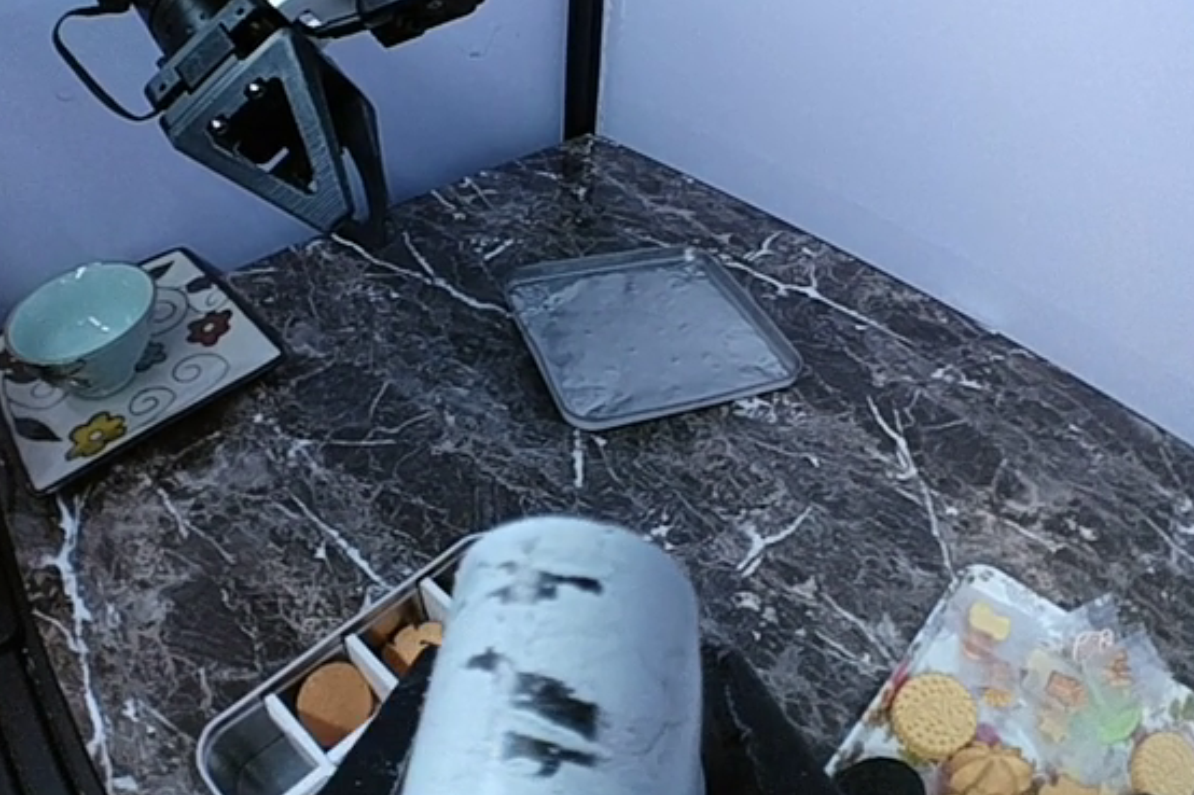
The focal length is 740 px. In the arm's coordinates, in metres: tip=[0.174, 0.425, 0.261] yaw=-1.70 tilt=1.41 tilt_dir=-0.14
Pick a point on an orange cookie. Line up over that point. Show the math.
Orange cookie: at (934, 716)
Spot straight below the gripper: (580, 676)
Gap right in the picture ≈ 0.192 m
Gap up in the picture ≈ 0.080 m (measured parallel to the ground, though from here the point appears below the landing spot)
Picture right, in the arm's axes = (cos(yaw), sin(yaw)) = (cos(-1.70), sin(-1.70)) = (-0.129, -0.992)
Picture up, in the arm's axes = (-sin(yaw), cos(yaw)) = (0.992, -0.129)
Move = gap right × picture right + gap up × picture up = 0.192 × (-0.129, -0.992) + 0.080 × (0.992, -0.129) = (0.055, -0.201) m
New position = tip + move = (0.174, 0.425) + (0.055, -0.201) = (0.229, 0.224) m
Length of the move = √(0.055² + (-0.201)²) = 0.208 m
Lined up to begin with (within 0.02 m)? 0.208 ≥ 0.02, so no
